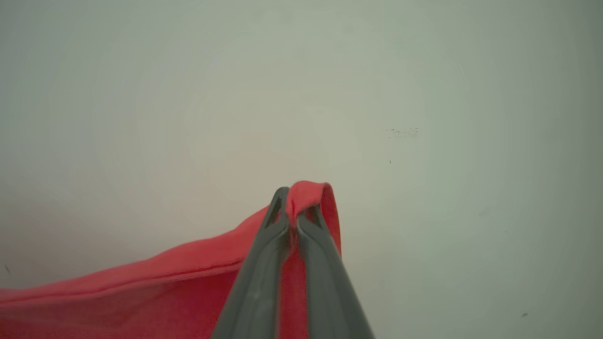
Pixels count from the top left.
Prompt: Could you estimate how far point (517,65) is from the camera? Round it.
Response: Relative to the camera, point (517,65) sits at a depth of 20 cm.

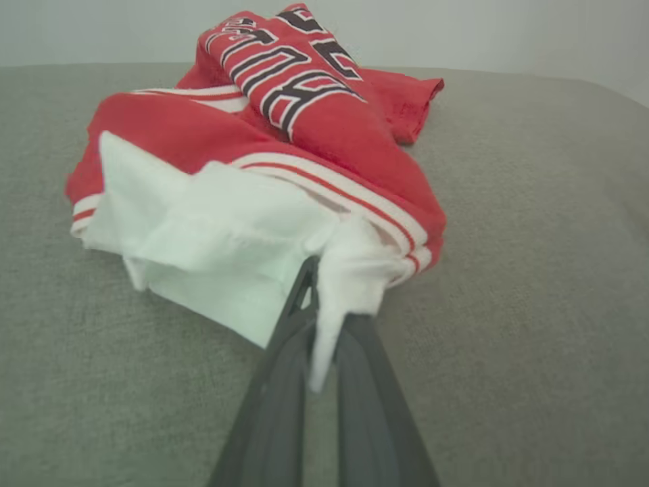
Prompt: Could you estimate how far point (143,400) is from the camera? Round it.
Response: Relative to the camera, point (143,400) sits at a depth of 12 cm.

